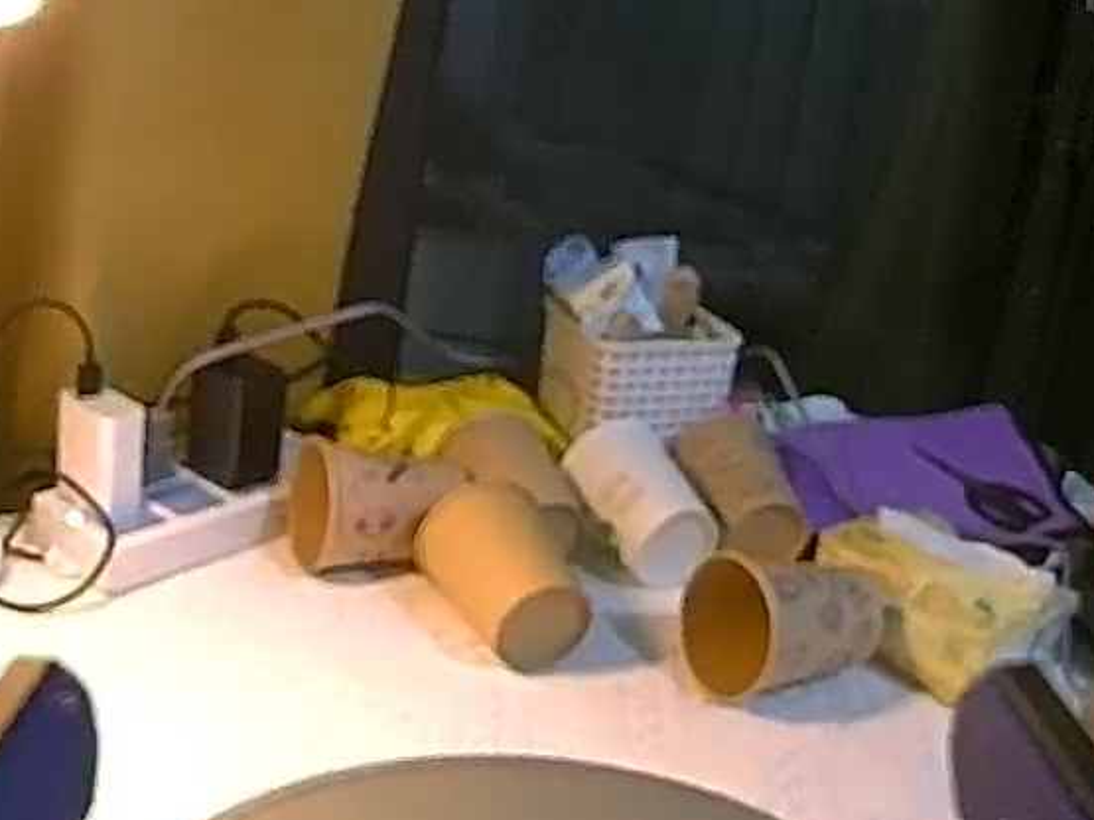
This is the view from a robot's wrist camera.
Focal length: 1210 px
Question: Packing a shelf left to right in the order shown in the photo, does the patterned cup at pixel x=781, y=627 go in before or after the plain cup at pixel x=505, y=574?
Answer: after

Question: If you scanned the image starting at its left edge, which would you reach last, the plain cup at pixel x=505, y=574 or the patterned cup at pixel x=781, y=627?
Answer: the patterned cup

